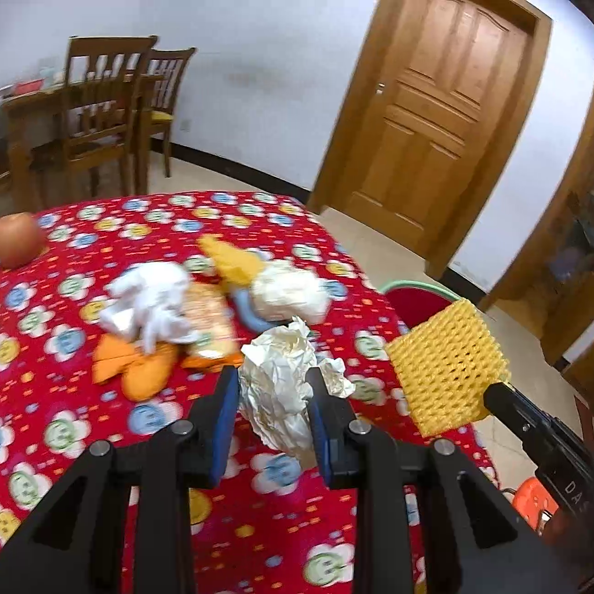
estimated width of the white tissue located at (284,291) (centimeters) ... 4
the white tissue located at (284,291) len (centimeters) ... 7
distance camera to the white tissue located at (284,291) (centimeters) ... 22
